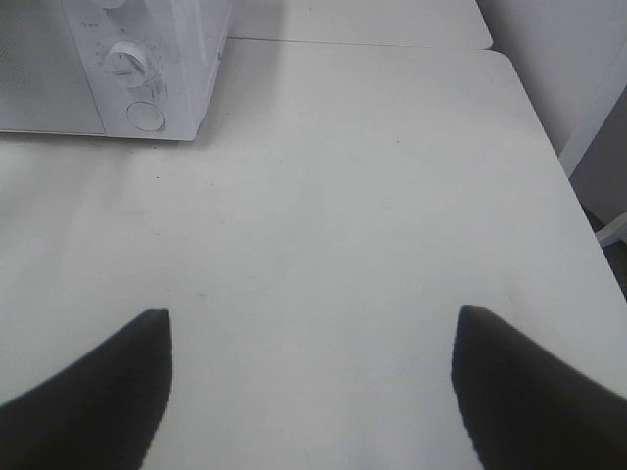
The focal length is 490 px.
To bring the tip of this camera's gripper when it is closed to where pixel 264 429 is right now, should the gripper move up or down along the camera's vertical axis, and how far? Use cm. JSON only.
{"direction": "down", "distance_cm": 11.8}

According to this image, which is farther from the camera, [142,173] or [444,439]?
[142,173]

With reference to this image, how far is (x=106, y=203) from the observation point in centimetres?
48.1

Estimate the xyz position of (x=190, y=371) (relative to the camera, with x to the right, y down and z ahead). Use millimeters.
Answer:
(-92, 117, 371)

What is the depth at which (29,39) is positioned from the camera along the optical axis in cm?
43.9

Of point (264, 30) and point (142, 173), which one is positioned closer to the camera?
point (142, 173)

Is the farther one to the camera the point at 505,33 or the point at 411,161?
the point at 505,33

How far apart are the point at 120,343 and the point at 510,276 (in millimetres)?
410

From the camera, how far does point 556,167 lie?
0.548 m

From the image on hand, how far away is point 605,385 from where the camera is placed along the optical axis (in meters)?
0.380

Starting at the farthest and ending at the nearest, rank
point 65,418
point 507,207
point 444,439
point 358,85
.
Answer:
point 358,85
point 507,207
point 444,439
point 65,418

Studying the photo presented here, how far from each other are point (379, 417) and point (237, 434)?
10.1cm

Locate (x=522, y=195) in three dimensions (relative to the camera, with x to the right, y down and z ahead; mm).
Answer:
(219, -22, 515)

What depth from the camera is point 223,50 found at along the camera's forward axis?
0.675m

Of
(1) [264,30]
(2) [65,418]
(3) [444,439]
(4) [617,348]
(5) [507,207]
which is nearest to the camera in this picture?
(2) [65,418]

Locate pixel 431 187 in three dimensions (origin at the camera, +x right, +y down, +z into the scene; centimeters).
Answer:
(12.5, -3.0, 51.6)

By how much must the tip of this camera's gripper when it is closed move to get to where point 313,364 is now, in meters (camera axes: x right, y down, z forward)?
(0.001, 0.083, 0.257)

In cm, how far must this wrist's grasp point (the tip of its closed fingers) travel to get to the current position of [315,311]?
29.3

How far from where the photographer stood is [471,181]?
0.525 meters

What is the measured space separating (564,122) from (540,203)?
15.0cm

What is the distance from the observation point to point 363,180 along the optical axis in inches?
20.38

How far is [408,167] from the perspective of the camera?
21.02 inches

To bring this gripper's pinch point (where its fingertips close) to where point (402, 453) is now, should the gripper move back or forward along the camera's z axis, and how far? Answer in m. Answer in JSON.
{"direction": "forward", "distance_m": 0.218}

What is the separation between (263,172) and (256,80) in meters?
0.172

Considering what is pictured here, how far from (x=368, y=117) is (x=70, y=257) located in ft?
1.175

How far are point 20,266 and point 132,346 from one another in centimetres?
39.8

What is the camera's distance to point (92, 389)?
0.263 ft
